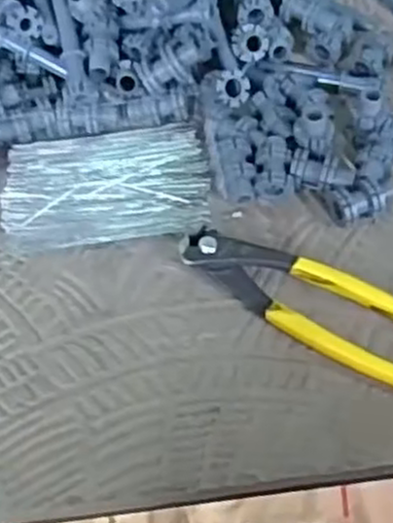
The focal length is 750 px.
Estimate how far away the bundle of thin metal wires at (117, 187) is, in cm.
46.3
